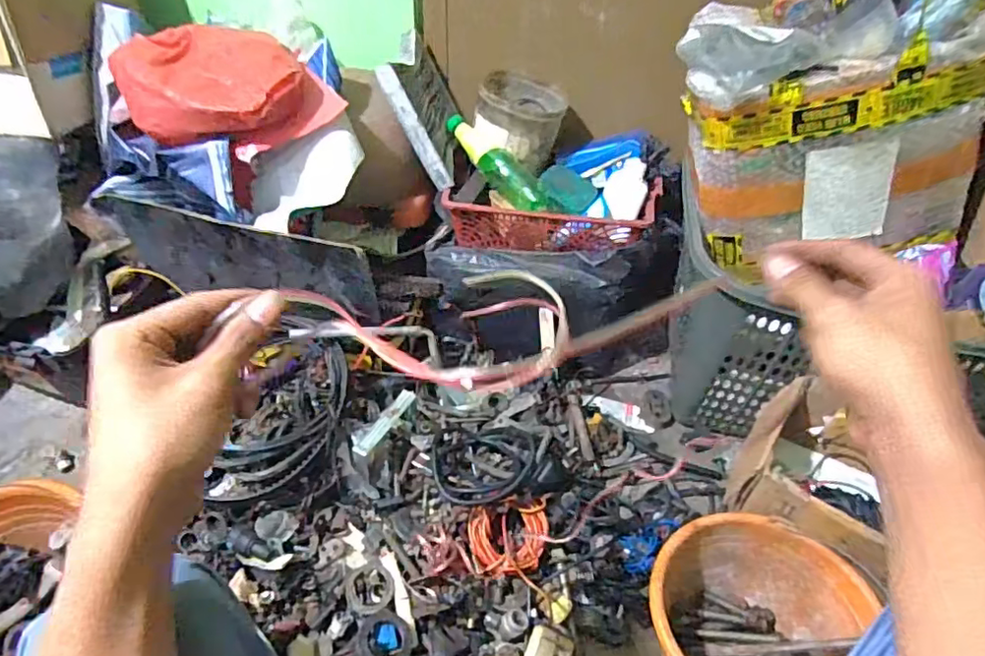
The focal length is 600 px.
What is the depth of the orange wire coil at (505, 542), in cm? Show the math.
Edges: (467, 538), (551, 538)
True span ≈ 11.4 cm
Apparent span = 551 - 467 = 84 px
Distance = focal length × true span / apparent span = 600 × 11.4 / 84 = 81.4 cm
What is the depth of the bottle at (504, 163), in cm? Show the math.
Edges: (449, 118), (542, 211)
True span ≈ 21.8 cm
Apparent span = √((542 - 449)² + (211 - 118)²) = 132 px
Distance = focal length × true span / apparent span = 600 × 21.8 / 132 = 99.1 cm
